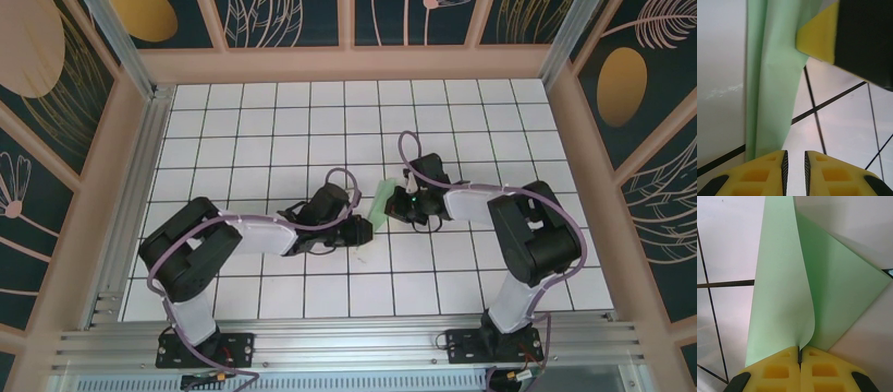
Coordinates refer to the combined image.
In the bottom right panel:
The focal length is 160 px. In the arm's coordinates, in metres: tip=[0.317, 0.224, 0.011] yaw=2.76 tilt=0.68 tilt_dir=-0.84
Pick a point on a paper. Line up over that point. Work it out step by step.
Paper: at (781, 285)
Going straight down, the gripper lands at: (802, 353)
Offset right in the picture ≈ -0.007 m
Offset up in the picture ≈ 0.040 m
Picture right, in the arm's axes = (cos(yaw), sin(yaw)) = (cos(2.76), sin(2.76)) = (-0.928, 0.372)
Picture up, in the arm's axes = (-sin(yaw), cos(yaw)) = (-0.372, -0.928)
Move = offset right × picture right + offset up × picture up = -0.007 × (-0.928, 0.372) + 0.040 × (-0.372, -0.928) = (-0.008, -0.040) m
Target = tip + move = (0.317, 0.224) + (-0.008, -0.040) = (0.309, 0.184) m
Distance to move = √((-0.008)² + (-0.040)²) = 0.041 m
Lined up before the move (within 0.02 m)? 0.041 ≥ 0.02, so no
